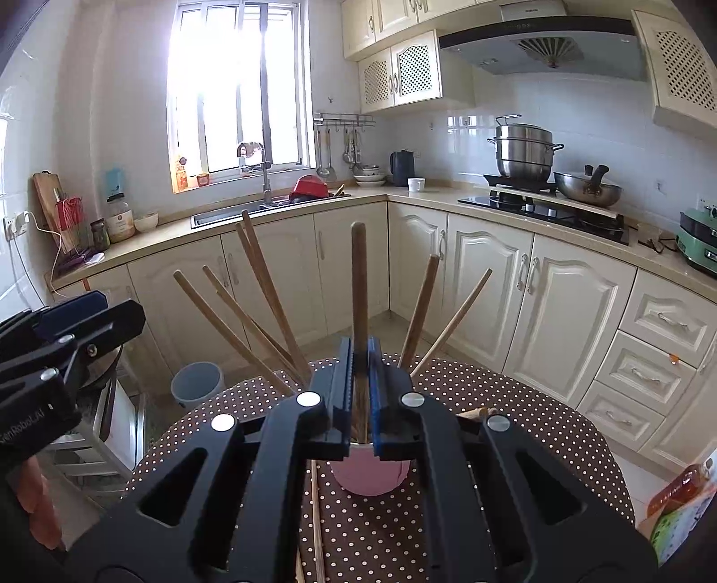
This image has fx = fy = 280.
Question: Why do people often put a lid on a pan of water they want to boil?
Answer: A lid keeps heat and steam in, so the water boils sooner.

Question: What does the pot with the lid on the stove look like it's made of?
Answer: It looks like it's made of shiny metal, probably stainless steel.

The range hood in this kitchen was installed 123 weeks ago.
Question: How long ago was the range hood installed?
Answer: 123 weeks ago

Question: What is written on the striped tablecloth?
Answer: The tablecloth isn't striped; it's dark with white polka dots, and no writing can be seen on it.

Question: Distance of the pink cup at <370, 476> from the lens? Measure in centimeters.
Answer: 18

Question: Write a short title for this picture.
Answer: Gripper at work in a cream kitchen

